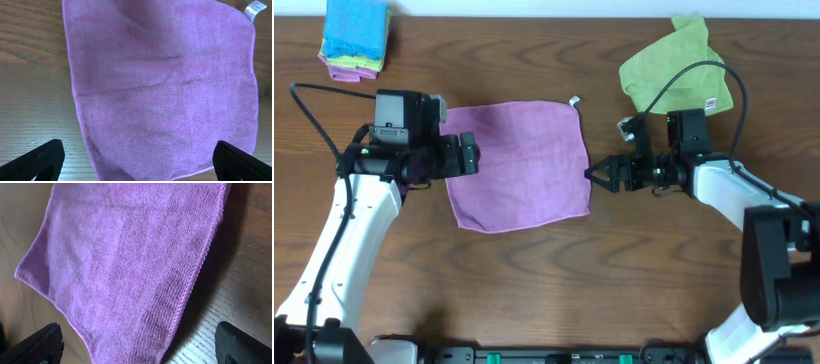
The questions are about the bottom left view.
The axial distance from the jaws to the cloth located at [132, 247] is 0.111 meters.
